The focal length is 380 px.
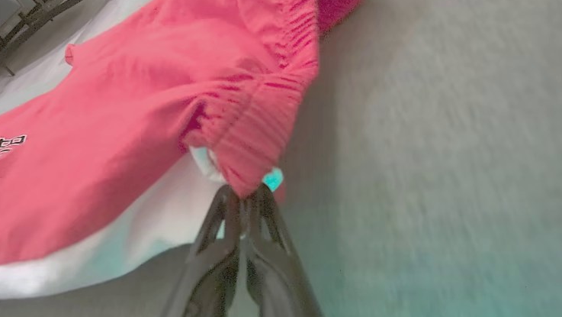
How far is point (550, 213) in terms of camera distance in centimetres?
10.9

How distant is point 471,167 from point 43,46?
2.500 metres

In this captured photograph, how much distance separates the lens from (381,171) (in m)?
0.137

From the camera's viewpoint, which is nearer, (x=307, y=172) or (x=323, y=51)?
(x=307, y=172)

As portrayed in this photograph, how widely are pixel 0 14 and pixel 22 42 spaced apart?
0.212m

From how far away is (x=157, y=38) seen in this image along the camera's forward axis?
21.3 cm

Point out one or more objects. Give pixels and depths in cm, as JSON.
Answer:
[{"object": "elastic waistband", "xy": [300, 37], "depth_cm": 16.2}]

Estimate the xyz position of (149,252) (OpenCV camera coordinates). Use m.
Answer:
(-0.048, 0.035, 0.133)

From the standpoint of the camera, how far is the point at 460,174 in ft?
0.412

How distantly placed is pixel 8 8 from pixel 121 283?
2.999 metres

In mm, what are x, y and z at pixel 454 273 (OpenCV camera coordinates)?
(48, 32, 108)

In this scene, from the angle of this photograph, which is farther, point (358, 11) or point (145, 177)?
point (358, 11)

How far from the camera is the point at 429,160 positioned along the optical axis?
133mm

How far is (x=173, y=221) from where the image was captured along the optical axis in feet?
0.426

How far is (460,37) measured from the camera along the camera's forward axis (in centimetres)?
16.5

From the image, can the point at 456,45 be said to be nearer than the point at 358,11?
Yes

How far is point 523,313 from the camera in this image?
9.7 cm
